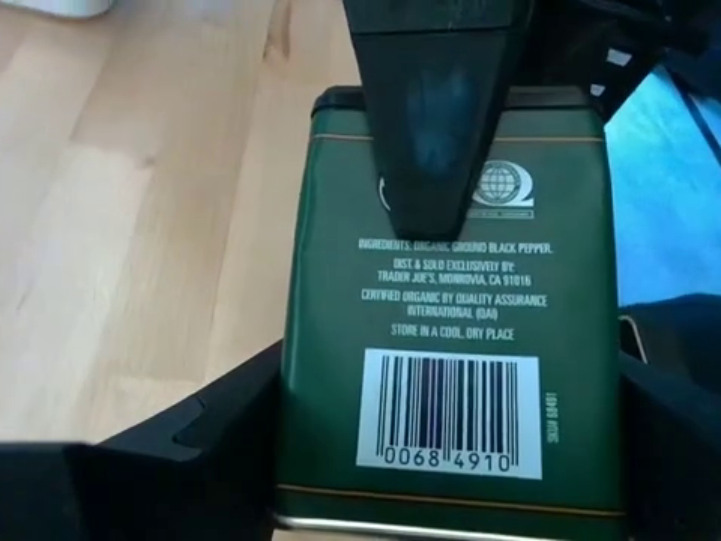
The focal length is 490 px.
how far away is point (425, 404) from the camera in this shot
Options: 36 mm | 74 mm

74 mm

Report the depth value at point (21, 84).
Options: 292 mm | 521 mm | 930 mm

292 mm

Could you tell me how far apart point (21, 84) and point (467, 365) really are?
Options: 224 mm | 153 mm | 330 mm | 104 mm

330 mm

Give me the range from the camera to point (484, 456).
Options: 191 mm | 116 mm | 70 mm

70 mm

Say the depth of point (30, 96).
Options: 492 mm | 169 mm | 289 mm | 99 mm

289 mm

What is the Euclidean distance between point (138, 60) and point (410, 250)?
Options: 318 mm | 192 mm

318 mm

Checking: how far is point (467, 365) from my camera right now?
Options: 75 mm | 417 mm | 132 mm | 235 mm

75 mm

